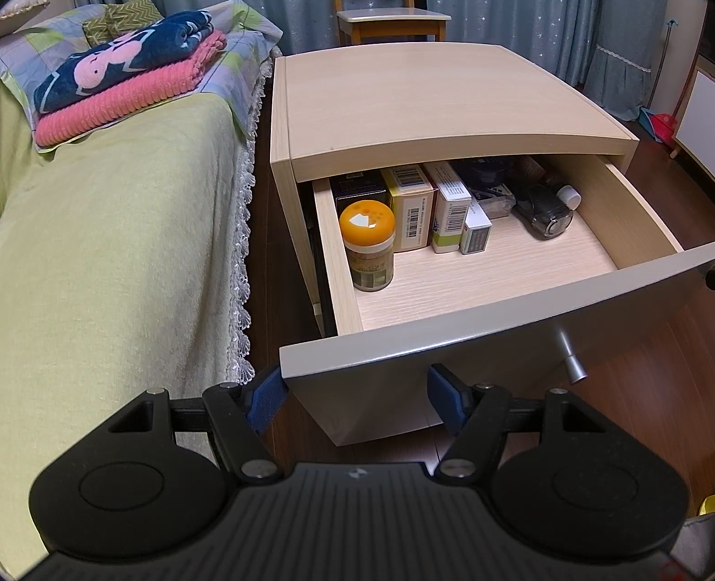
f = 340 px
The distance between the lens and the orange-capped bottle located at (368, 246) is 0.267 metres.
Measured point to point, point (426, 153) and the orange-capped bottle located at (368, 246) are 0.093 metres apart.
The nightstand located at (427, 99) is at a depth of 0.298 metres.
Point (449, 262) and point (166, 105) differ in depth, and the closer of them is point (449, 262).
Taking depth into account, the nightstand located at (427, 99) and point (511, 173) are 0.147 metres apart.
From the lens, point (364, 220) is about 0.265 metres away.
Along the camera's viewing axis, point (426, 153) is 0.263 metres out.
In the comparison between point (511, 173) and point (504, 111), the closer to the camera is point (504, 111).
